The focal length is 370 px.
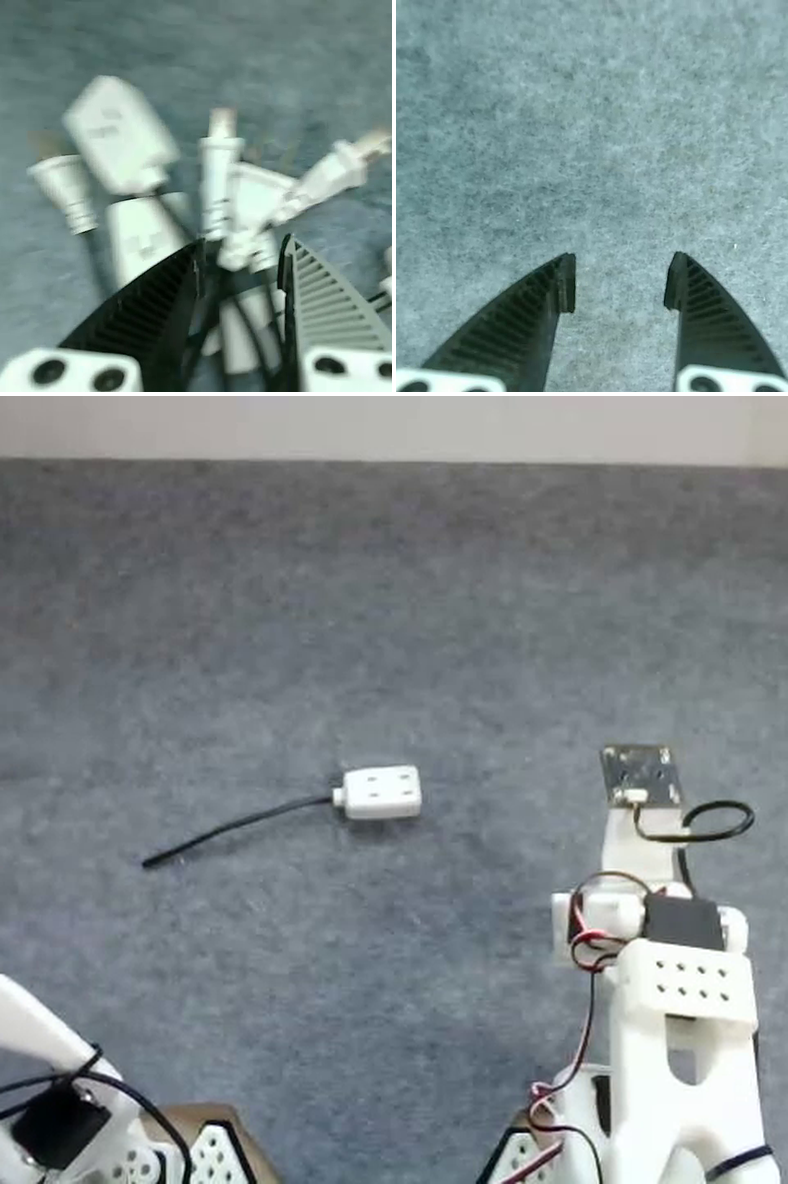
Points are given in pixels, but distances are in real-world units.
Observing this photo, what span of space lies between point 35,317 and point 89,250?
1.91 inches

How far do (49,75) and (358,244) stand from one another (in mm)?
154

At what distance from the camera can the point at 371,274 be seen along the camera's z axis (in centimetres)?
14.0

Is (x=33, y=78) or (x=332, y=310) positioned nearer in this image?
(x=332, y=310)

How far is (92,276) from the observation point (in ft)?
0.589

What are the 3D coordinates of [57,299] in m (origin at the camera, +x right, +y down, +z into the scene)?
(-0.068, 0.051, 0.187)

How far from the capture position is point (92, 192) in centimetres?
17.7

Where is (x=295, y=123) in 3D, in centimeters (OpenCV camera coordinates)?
(3.9, -2.9, 14.3)

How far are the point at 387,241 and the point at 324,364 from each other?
0.079 metres

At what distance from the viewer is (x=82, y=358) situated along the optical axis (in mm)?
76

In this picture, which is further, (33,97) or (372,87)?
(33,97)

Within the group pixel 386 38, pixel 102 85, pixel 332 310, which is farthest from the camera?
pixel 102 85

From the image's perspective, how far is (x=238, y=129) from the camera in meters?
0.151

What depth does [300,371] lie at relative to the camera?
7.4cm

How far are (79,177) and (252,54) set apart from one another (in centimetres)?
9.4

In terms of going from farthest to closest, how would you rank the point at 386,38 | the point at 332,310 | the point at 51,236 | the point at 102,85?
the point at 51,236 → the point at 102,85 → the point at 386,38 → the point at 332,310

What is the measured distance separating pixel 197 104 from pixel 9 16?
103 mm

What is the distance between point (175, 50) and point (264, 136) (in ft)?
0.173

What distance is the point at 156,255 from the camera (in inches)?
6.17

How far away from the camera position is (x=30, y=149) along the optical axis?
0.183 meters

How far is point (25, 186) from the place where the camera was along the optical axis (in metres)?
0.186

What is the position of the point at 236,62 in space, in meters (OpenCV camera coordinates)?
(0.016, -0.054, 0.149)

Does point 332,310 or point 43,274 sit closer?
point 332,310
